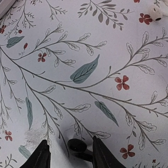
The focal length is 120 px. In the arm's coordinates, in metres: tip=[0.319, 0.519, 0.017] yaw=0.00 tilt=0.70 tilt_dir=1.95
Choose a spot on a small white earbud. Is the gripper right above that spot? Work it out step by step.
Small white earbud: at (156, 13)
Going straight down, the gripper lands at: (72, 143)
Offset right in the image ~ 0.097 m
Offset up in the image ~ 0.119 m
Image right, in the arm's axes = (cos(yaw), sin(yaw)) = (cos(0.00), sin(0.00)) = (1.000, 0.000)
Image up, in the arm's axes = (-sin(yaw), cos(yaw)) = (0.000, 1.000)
Move = offset right * image right + offset up * image up = 0.097 * (1.000, 0.000) + 0.119 * (0.000, 1.000) = (0.097, 0.119) m
Goal = tip + move = (0.319, 0.519) + (0.097, 0.119) = (0.416, 0.638) m
Distance to move = sqrt(0.097**2 + 0.119**2) = 0.154 m
Lined up (within 0.02 m)? 0.154 >= 0.02, so no
